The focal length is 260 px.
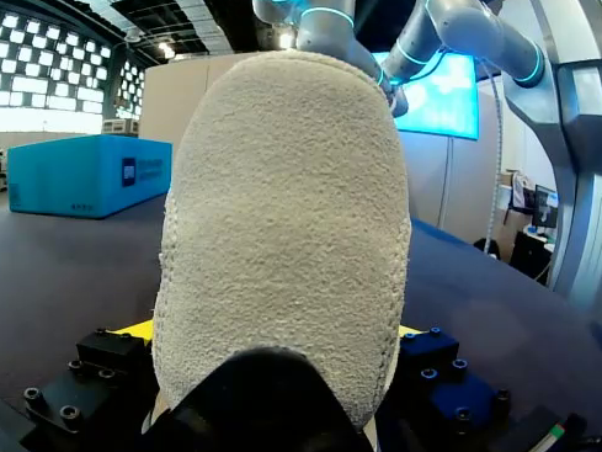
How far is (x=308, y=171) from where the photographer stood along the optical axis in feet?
0.209

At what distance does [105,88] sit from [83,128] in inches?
46.87

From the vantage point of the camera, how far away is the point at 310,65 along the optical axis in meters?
0.065

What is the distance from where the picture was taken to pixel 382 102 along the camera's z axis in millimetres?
73

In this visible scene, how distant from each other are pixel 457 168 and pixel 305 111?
2687mm

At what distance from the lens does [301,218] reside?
0.062m

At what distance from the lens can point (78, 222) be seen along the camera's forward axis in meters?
0.300

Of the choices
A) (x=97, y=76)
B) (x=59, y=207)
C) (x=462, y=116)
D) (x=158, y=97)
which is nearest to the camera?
(x=59, y=207)

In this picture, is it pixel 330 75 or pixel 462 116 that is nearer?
pixel 330 75

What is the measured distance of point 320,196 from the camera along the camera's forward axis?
0.209 ft

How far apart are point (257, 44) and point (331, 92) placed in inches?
276.13

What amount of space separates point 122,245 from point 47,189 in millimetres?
268

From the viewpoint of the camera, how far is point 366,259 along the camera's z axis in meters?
0.063

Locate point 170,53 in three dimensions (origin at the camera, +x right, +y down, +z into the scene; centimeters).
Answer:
(-322.1, -446.8, 499.1)

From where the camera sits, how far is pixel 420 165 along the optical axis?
2.204 meters

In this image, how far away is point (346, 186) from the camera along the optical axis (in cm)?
6.5

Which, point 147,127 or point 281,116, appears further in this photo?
point 147,127

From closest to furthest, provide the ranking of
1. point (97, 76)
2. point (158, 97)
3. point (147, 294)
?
point (147, 294), point (158, 97), point (97, 76)

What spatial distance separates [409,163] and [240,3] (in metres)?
4.969

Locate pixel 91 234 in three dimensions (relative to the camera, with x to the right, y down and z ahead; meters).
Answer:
(-0.277, 0.014, 0.265)

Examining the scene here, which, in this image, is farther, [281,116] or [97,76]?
[97,76]

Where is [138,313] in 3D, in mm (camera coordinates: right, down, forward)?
(-109, 61, 145)

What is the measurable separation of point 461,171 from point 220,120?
2.729m
